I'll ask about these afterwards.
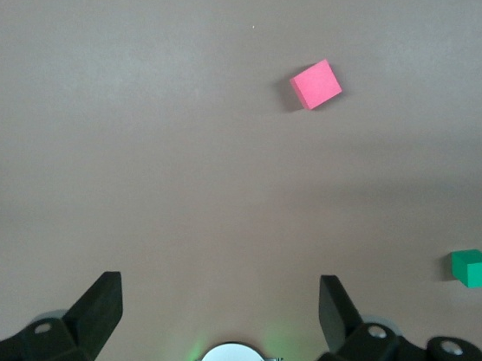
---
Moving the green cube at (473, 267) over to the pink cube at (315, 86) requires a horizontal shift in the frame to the left.
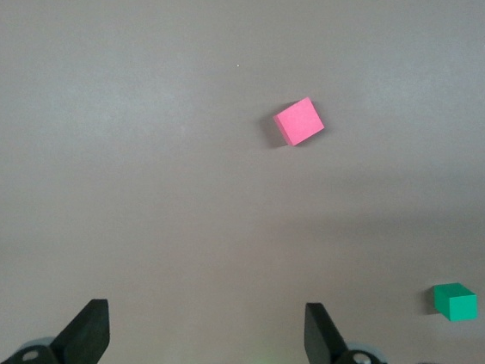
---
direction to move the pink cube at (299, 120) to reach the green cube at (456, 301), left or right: right
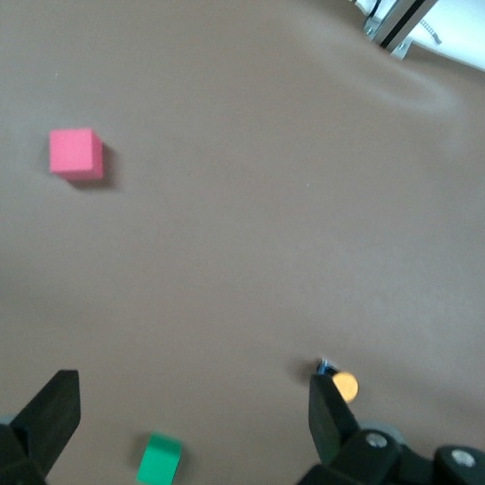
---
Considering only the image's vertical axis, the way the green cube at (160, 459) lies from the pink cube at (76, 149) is down.
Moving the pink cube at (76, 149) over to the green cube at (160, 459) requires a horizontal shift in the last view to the right.
